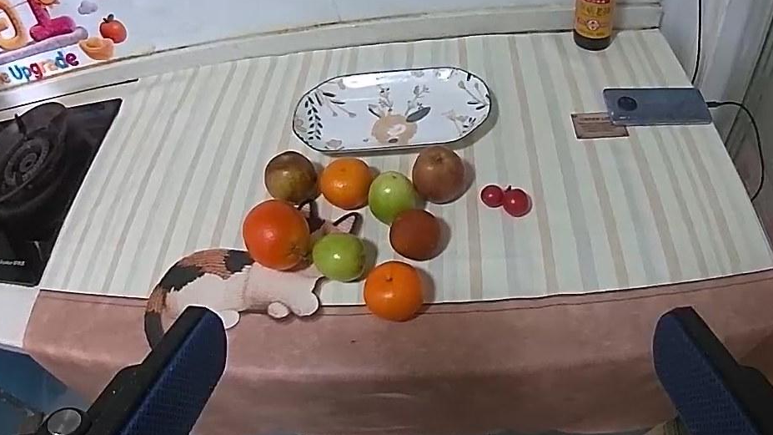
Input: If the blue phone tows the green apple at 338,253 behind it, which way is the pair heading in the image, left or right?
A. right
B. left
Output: A. right
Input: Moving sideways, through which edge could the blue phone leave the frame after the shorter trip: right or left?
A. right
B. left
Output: A. right
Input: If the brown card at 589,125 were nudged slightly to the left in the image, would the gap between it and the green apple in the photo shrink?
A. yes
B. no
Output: A. yes
